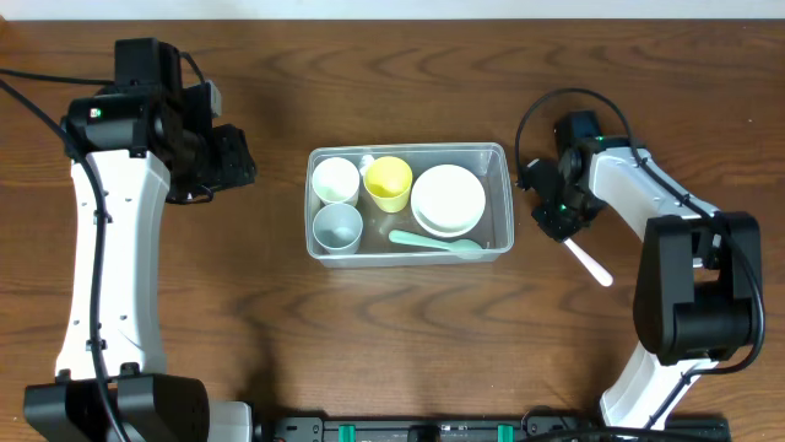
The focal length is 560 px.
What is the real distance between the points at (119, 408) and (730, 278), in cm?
52.3
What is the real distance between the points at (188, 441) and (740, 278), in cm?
48.0
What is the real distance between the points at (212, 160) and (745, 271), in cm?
53.4
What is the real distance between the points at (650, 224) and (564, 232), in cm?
34.3
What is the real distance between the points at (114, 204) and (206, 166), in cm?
18.0
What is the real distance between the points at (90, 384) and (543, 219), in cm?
64.3
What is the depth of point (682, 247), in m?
0.487
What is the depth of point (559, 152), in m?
0.794
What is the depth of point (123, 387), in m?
0.383
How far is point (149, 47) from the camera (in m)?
0.527
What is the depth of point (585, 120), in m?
0.766
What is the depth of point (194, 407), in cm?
45.5
